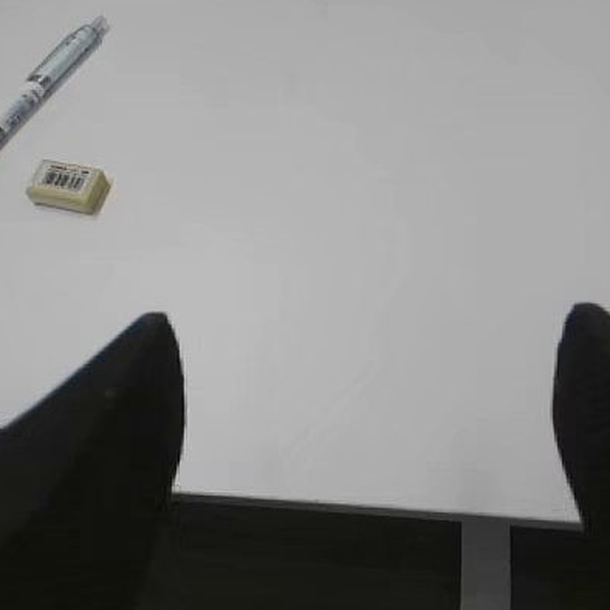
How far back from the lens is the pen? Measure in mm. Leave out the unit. 411
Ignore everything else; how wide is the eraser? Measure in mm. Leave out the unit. 23
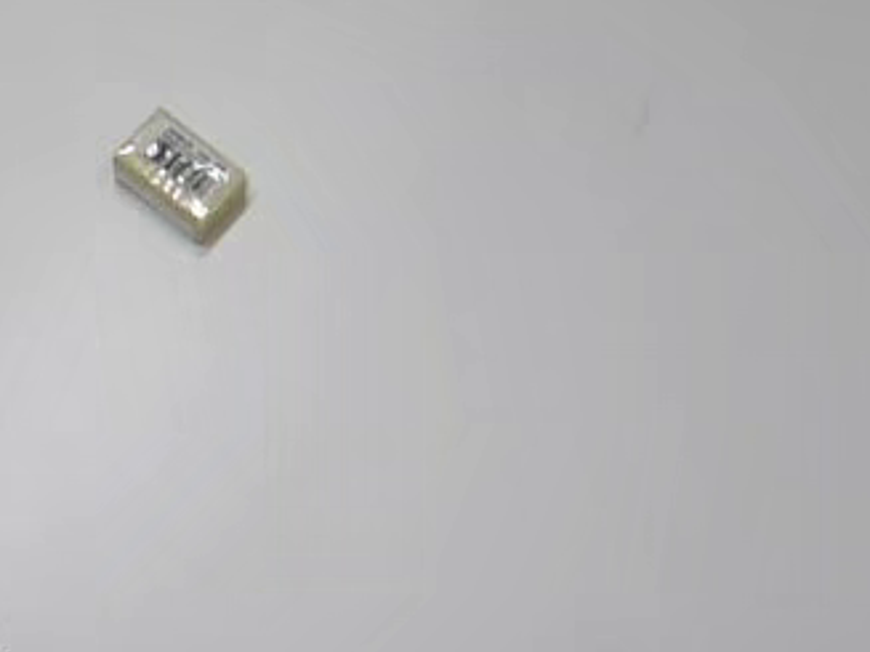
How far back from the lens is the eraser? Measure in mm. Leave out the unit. 351
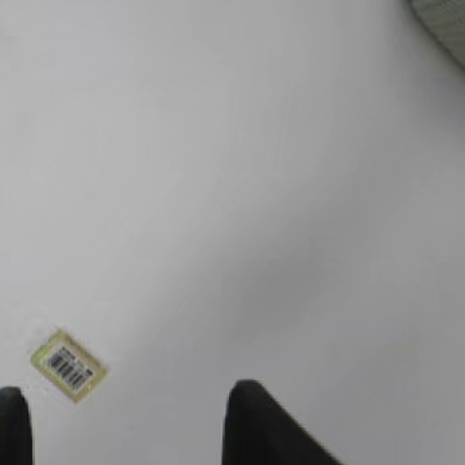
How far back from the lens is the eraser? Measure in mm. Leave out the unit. 323
